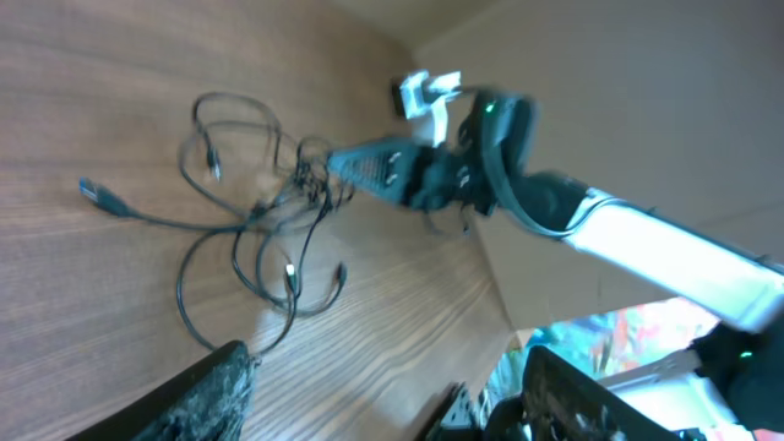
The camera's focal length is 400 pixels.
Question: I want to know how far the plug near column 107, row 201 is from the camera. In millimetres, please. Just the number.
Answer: 313

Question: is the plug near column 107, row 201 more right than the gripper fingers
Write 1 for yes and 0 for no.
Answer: 0

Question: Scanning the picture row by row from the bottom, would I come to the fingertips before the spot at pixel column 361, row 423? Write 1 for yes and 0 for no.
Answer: 0

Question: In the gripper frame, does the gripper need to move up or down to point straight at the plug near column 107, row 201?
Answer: down

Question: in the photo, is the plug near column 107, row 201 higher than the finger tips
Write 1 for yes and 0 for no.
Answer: 1

